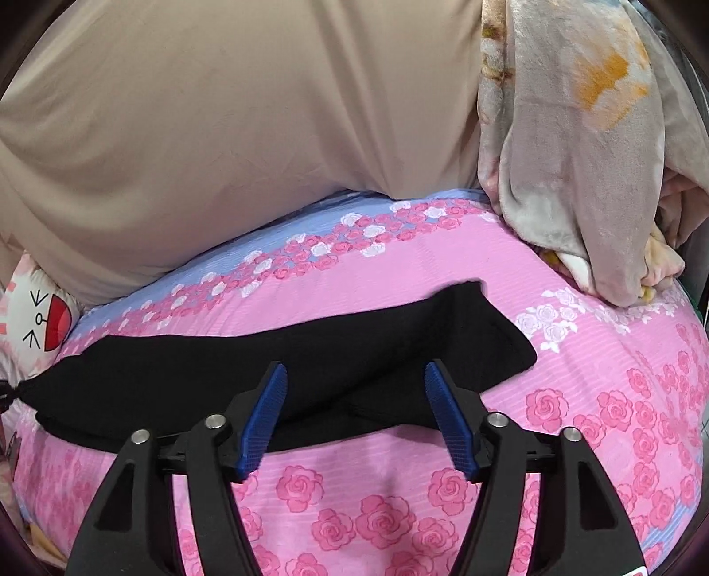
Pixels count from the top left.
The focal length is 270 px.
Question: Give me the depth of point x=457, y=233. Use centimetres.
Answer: around 34.1 centimetres

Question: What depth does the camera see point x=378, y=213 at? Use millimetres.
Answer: around 426 millimetres

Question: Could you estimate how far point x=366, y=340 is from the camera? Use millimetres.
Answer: around 242 millimetres

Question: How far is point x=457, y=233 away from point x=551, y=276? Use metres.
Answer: around 0.136 metres

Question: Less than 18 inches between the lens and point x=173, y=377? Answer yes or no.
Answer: yes

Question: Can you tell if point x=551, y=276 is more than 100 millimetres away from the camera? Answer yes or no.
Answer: yes

